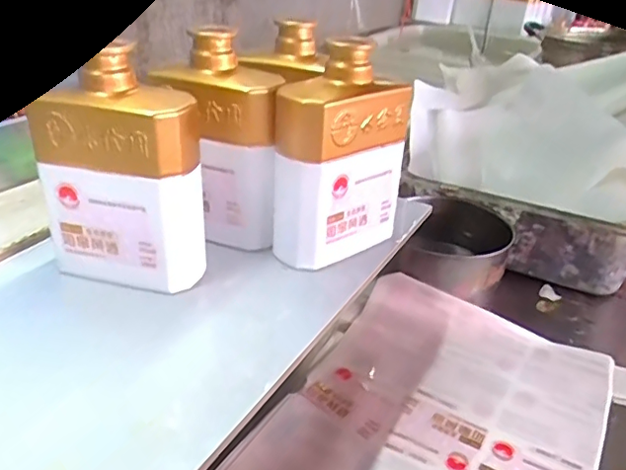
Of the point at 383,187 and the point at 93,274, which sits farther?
the point at 383,187

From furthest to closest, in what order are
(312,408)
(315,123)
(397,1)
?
(397,1)
(312,408)
(315,123)

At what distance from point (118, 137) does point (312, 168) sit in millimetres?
129

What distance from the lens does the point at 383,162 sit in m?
0.451

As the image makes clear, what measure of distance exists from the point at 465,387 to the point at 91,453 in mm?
323

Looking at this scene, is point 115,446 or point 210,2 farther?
point 210,2

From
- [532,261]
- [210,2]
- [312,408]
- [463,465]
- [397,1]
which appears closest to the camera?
[463,465]

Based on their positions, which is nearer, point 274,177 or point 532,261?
point 274,177

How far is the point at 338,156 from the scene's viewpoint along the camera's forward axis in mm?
415

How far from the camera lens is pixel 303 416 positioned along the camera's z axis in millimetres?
472

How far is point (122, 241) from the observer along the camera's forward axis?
39.7 centimetres

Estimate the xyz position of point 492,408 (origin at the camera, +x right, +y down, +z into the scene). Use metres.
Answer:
(0.154, 0.149, 0.492)

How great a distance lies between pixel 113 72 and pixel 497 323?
416 mm

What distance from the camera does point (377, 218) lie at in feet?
1.552

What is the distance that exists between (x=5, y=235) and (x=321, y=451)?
0.300 meters

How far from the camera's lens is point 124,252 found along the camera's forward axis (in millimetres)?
401

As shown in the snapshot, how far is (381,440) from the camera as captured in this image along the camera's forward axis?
456mm

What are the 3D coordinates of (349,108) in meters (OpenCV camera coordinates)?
(0.025, -0.089, 0.403)

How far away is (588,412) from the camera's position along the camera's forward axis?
48.5 cm

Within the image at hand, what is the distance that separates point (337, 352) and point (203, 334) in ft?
0.461

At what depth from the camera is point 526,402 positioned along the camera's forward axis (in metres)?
0.495

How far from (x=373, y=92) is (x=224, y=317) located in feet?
0.712

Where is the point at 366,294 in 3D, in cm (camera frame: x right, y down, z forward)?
(5.9, 6.6, 62.8)
